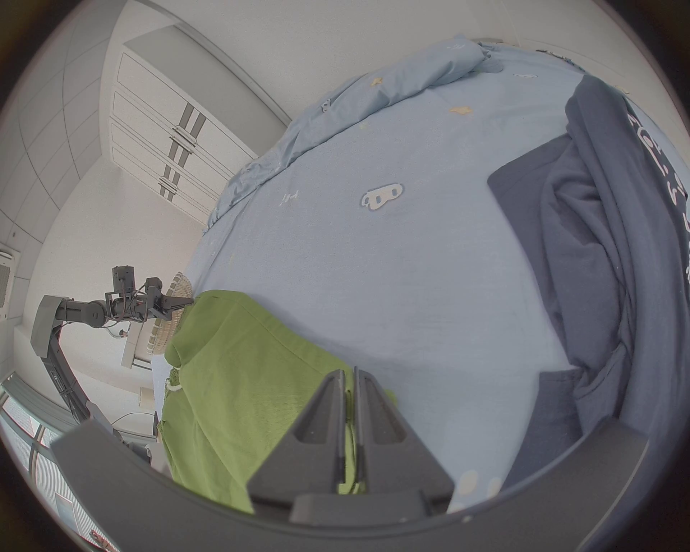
Is it more than 0.07 m from the camera to the point at [414, 208]? (Y/N)
Y.

how far apart the point at [405, 207] and the point at [373, 386]
Use m. Leave out the unit.
0.149

Need to know the nearer one: the point at [405, 207] or the point at [196, 225].
point at [405, 207]

how far the point at [196, 225] from the point at [414, 208]
Use m. Leave out the unit.
2.854

Who's farther from the camera here, the point at [373, 386] or the point at [353, 112]?
point at [353, 112]

depth from camera for the point at [216, 208]
Use m. Leave out the unit.
0.871

Depth to the point at [471, 211], please. Use m. Leave out the unit.
0.122

